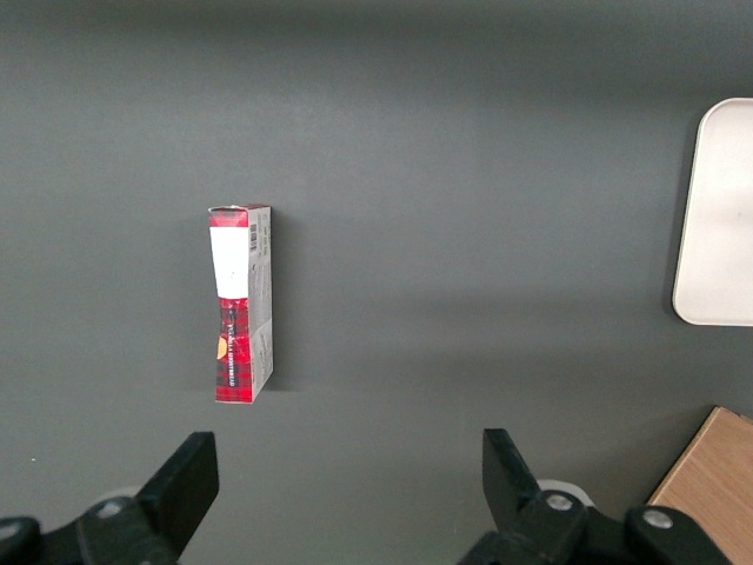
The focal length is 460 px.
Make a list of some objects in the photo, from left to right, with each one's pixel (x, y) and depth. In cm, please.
1. red and white box: [240, 236], 42.8 cm
2. brown wooden board: [712, 480], 53.0 cm
3. white tray: [714, 277], 53.8 cm

